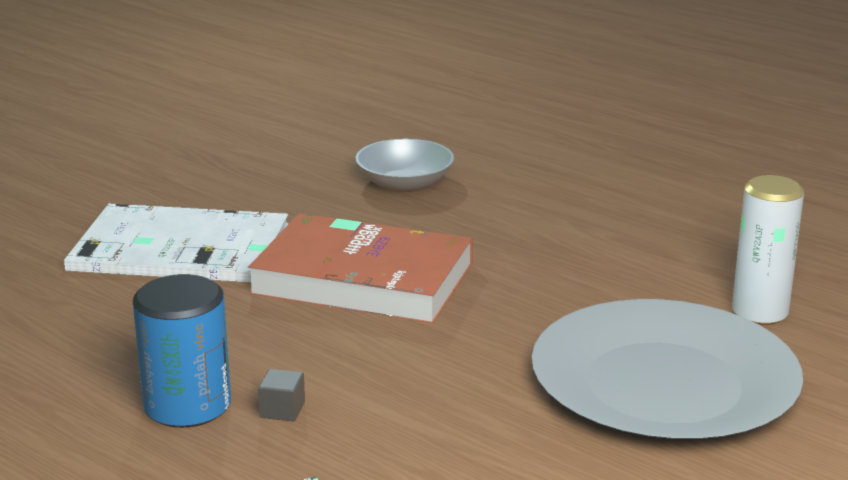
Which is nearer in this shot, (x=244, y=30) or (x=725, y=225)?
(x=725, y=225)

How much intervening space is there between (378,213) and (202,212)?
19.1cm

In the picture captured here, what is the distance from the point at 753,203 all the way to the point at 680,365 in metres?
0.163

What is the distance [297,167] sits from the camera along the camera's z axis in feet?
5.537

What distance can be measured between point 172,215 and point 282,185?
0.152m

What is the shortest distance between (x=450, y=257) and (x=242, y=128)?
1.605 ft

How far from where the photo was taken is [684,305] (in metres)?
1.340

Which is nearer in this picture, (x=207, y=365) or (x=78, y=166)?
(x=207, y=365)

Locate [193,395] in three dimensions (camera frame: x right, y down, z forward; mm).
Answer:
(-189, 128, 1179)

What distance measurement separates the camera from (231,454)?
1161 mm

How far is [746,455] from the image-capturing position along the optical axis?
3.803 ft

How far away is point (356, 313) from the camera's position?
4.498 feet

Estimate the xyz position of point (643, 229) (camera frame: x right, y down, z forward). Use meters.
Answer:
(0.235, -0.011, 1.536)

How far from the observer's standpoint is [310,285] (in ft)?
4.531

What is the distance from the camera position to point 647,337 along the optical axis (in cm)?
131.8

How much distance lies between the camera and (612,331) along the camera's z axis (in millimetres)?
1319

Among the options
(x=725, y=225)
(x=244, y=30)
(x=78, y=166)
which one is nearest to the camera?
(x=725, y=225)
